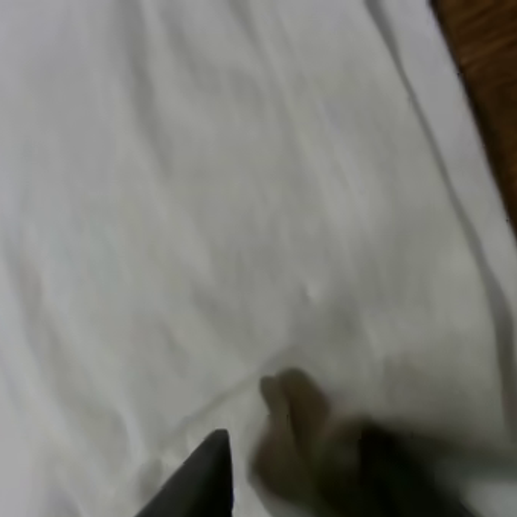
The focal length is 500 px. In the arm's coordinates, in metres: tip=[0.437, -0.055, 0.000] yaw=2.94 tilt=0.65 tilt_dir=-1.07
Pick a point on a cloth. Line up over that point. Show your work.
Cloth: pixel (165, 203)
Going straight down, the gripper lands at: (330, 440)
Offset right in the image ≈ -0.046 m
Offset up in the image ≈ 0.055 m
Image right, in the arm's axes = (cos(yaw), sin(yaw)) = (cos(2.94), sin(2.94)) = (-0.980, 0.200)
Image up, in the arm's axes = (-sin(yaw), cos(yaw)) = (-0.200, -0.980)
Move = offset right × image right + offset up × image up = -0.046 × (-0.980, 0.200) + 0.055 × (-0.200, -0.980) = (0.034, -0.063) m
Goal = tip + move = (0.437, -0.055) + (0.034, -0.063) = (0.471, -0.118) m
Distance to move = √(0.034² + (-0.063)²) = 0.072 m
Lined up already (within 0.02 m)? 0.072 ≥ 0.02, so no
